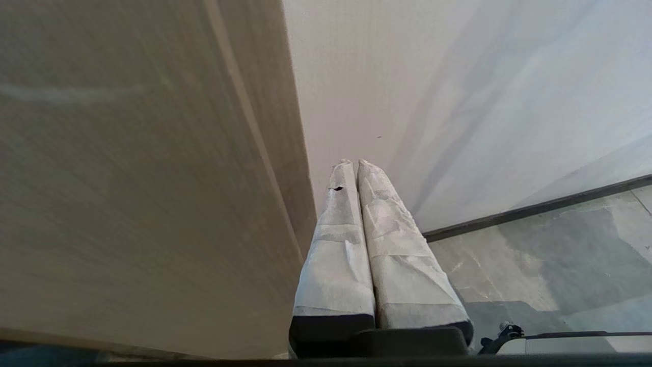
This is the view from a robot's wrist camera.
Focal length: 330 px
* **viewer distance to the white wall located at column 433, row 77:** 33.6 centimetres
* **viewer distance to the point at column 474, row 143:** 47.0 centimetres
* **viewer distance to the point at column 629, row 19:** 33.4 centimetres
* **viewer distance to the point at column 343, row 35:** 26.9 centimetres
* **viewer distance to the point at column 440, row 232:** 78.5 centimetres
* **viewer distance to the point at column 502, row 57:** 33.7 centimetres
